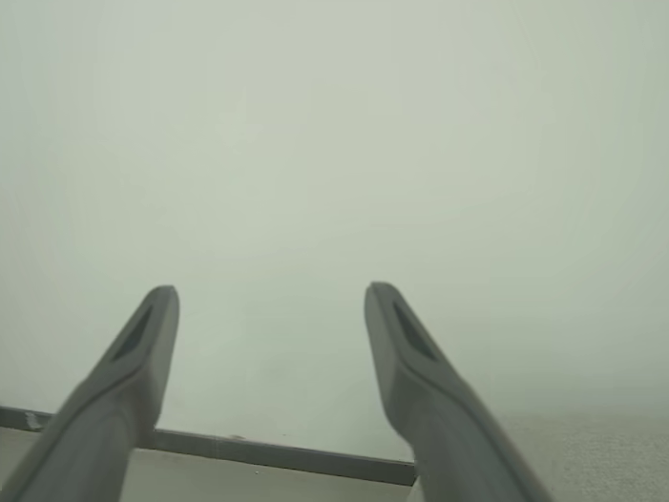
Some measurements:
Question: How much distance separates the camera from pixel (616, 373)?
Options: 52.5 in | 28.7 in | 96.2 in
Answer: 28.7 in

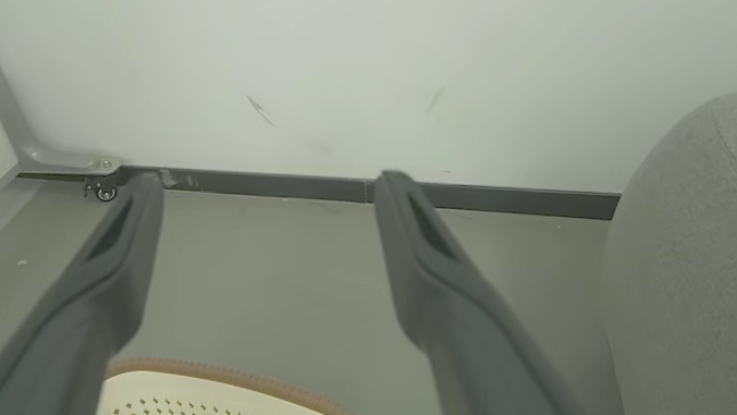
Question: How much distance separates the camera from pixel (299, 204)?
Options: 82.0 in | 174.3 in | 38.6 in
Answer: 38.6 in

